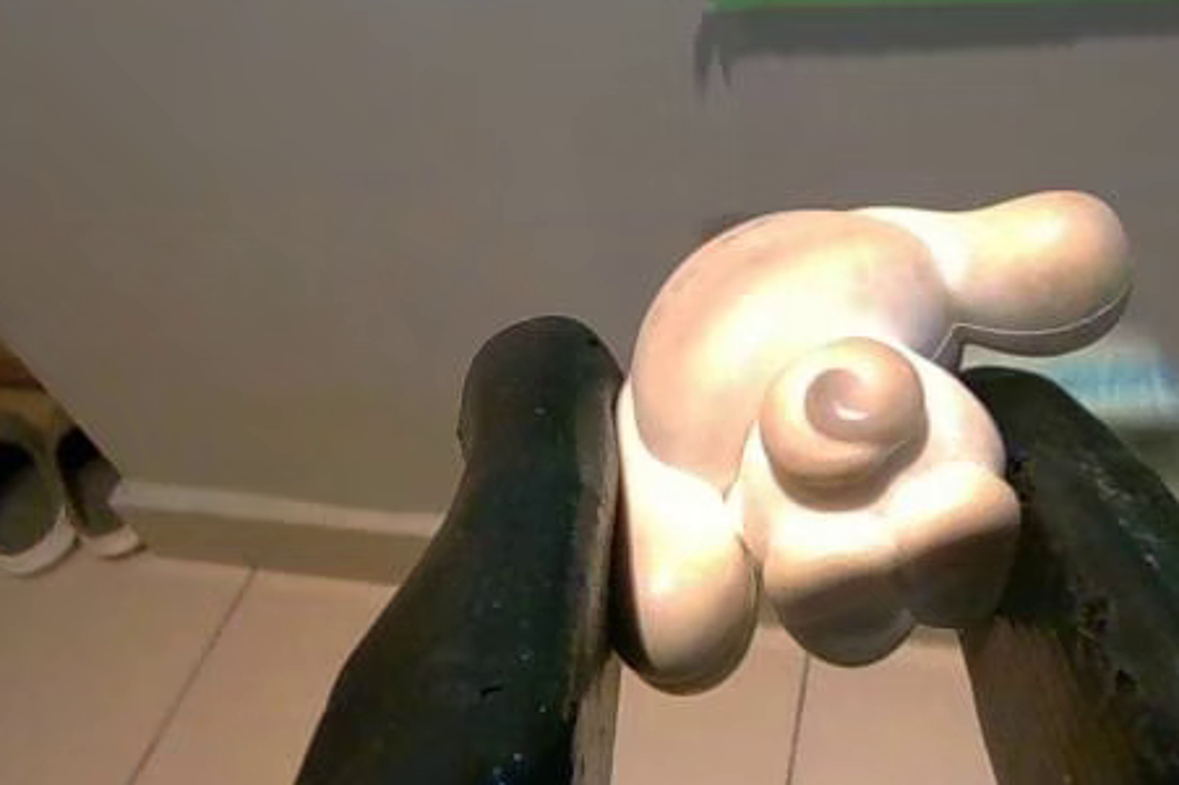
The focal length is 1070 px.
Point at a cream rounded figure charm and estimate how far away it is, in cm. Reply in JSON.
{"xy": [809, 455], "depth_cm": 7.5}
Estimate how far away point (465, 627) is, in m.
0.062
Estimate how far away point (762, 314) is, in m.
0.083
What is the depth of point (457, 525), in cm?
7.3
